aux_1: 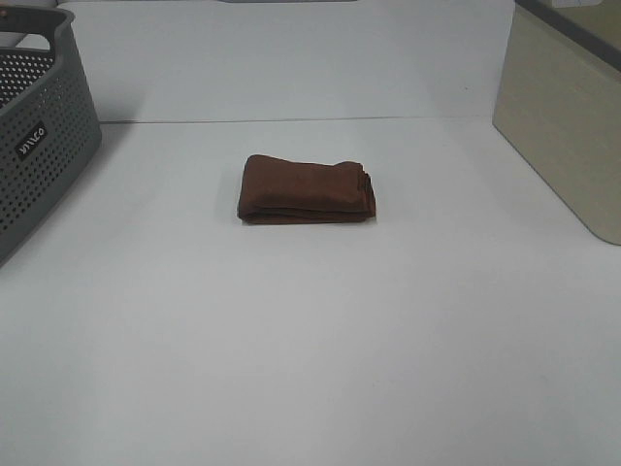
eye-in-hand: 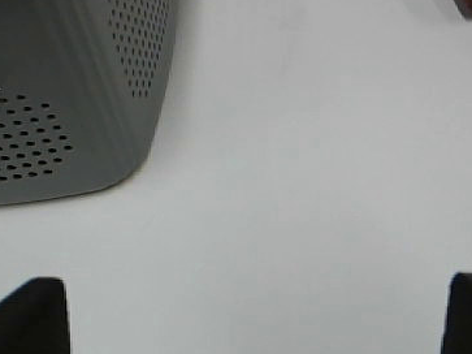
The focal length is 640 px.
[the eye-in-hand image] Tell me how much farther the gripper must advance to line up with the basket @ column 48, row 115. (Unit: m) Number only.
0.271
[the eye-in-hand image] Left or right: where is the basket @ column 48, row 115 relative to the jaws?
left
